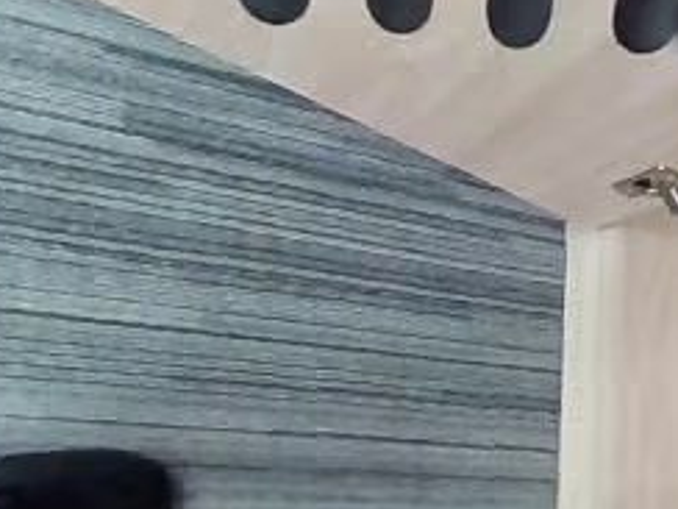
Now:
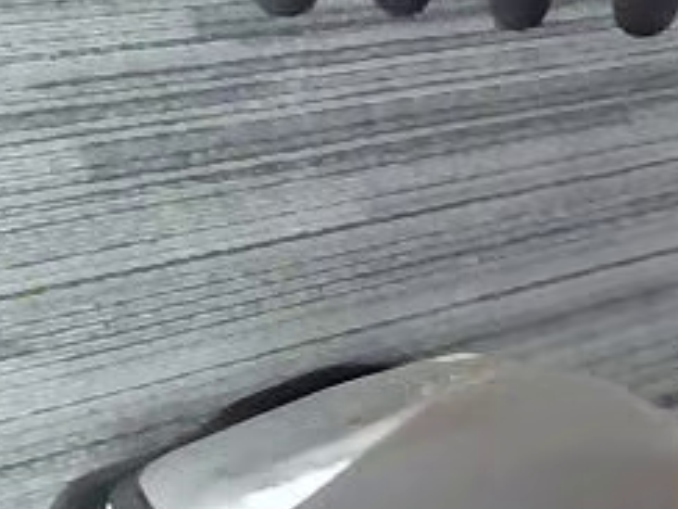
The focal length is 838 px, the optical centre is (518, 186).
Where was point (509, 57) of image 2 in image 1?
[385, 231]
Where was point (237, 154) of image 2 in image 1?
[110, 236]
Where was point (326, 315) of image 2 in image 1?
[125, 402]
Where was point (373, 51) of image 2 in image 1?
[268, 188]
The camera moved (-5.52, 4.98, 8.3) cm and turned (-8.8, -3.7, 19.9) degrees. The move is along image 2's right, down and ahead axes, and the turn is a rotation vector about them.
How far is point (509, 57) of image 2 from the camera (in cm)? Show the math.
Same point in image 1: (385, 231)
Lens distortion: small
Corrected for the turn = (385, 231) rotated by (8.8, 3.7, -19.9) degrees = (440, 138)
Parallax in y = 138 - 57 = 81 px
Pixels from centre = 138 - 186 = -48 px
Depth = (focal length · move down - pixels from centre · move ahead) / parallax = (838 · 4.98 - (-48) · 8.3) / 81 = (4173.24 - (-398.4)) / 81 = 4571.64 / 81 = 56.4 cm
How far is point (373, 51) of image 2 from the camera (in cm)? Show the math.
Same point in image 1: (268, 188)
Lens distortion: small
Corrected for the turn = (268, 188) rotated by (8.8, 3.7, -19.9) degrees = (317, 137)
Parallax in y = 137 - 51 = 86 px
Pixels from centre = 137 - 186 = -49 px
Depth = (focal length · move down - pixels from centre · move ahead) / parallax = (838 · 4.98 - (-49) · 8.3) / 86 = (4173.24 - (-406.7)) / 86 = 4579.94 / 86 = 53.3 cm
